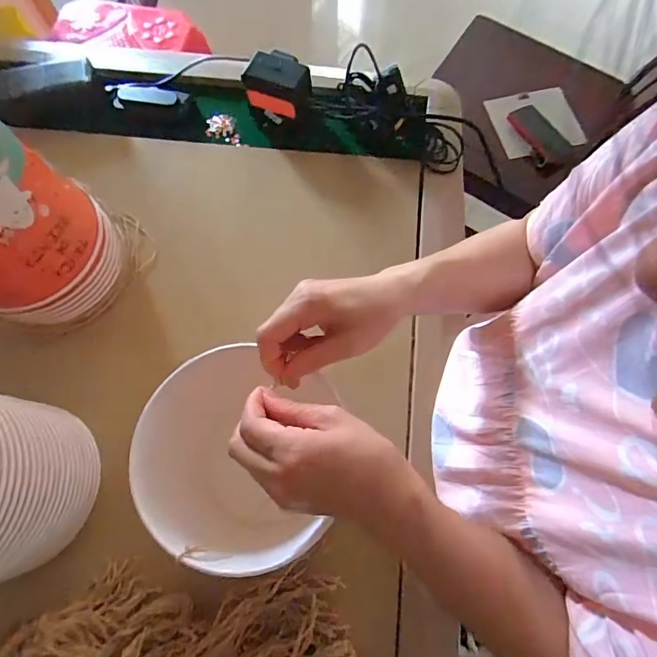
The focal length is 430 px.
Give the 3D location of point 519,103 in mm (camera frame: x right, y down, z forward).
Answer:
(443, -524, 1011)

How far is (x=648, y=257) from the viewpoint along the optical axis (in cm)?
26.9

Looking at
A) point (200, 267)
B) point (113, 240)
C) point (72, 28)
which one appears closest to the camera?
point (113, 240)

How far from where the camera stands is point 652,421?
0.254 m

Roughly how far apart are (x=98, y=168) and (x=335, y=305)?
420 millimetres

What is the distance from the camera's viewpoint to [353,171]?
1.868 feet

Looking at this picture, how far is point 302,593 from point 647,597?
28.3 centimetres

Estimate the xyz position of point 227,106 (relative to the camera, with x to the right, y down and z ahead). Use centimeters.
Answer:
(-13.7, -30.1, 58.9)

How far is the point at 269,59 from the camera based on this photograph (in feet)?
1.744

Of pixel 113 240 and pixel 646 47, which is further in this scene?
pixel 646 47

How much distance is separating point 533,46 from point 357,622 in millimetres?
1305

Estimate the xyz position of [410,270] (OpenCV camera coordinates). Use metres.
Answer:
(0.066, -0.047, 0.350)

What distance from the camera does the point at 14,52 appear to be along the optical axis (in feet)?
2.034

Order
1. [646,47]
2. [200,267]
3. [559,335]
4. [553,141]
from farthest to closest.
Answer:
[646,47] → [553,141] → [200,267] → [559,335]

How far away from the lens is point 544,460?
1.043 ft

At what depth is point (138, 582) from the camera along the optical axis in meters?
0.403

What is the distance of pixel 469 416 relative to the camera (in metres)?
0.414

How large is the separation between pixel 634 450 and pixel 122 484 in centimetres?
56.5

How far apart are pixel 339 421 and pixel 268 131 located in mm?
454

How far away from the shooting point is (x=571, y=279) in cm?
32.6

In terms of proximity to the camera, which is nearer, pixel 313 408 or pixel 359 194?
pixel 313 408

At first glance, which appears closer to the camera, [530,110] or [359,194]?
[359,194]

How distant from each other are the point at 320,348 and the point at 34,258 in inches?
11.54
